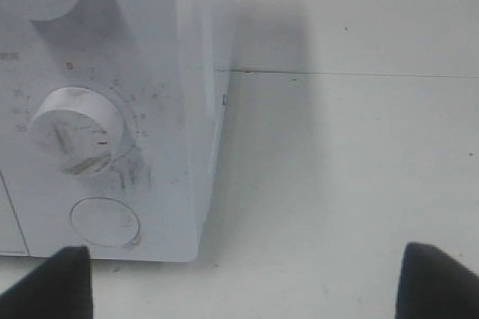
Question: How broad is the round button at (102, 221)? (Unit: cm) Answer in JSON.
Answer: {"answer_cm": 3.5}

